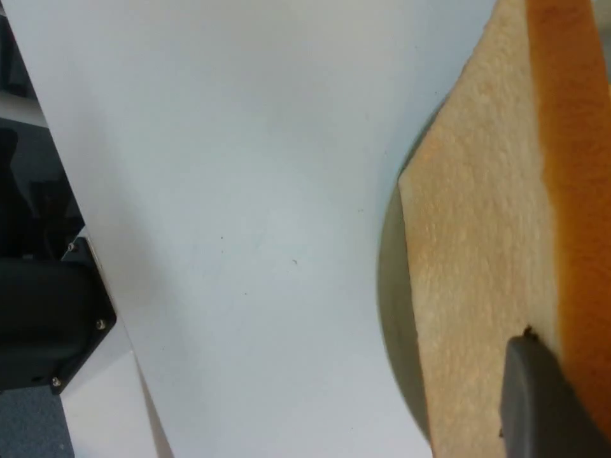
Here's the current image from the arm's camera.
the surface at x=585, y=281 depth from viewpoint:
8.5 cm
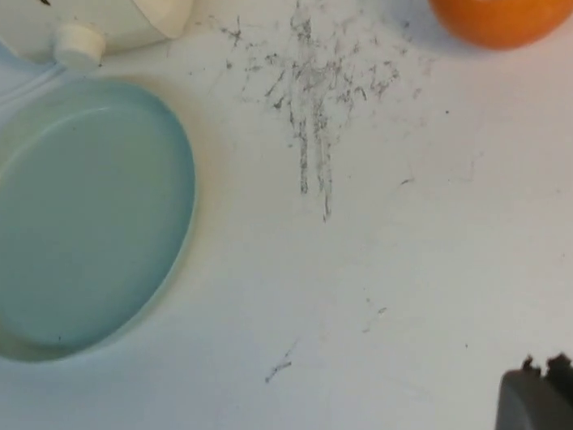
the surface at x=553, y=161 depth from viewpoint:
37.4 cm
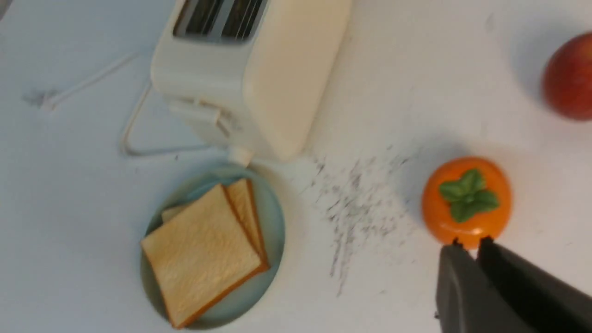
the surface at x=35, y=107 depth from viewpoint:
72.1 cm
